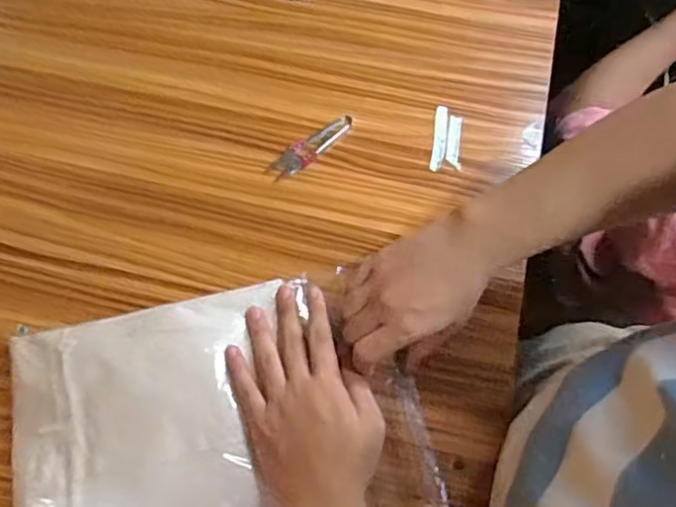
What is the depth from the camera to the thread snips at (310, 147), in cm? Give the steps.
Edges: (269, 175), (352, 119)
Real size across the line of sight ≈ 10.4 cm
Apparent size = sqrt((352 - 269)^2 + (175 - 119)^2) = 100 px
Focal length ≈ 640 px
Depth = focal length * real size / apparent size = 640 * 10.4 / 100 = 66.6 cm
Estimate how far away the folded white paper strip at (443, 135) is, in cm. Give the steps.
Edges: (443, 105), (438, 172)
Real size across the line of sight ≈ 7.0 cm
Apparent size = sqrt((443 - 438)^2 + (172 - 105)^2) = 67 px
Depth = focal length * real size / apparent size = 640 * 7.0 / 67 = 66.9 cm
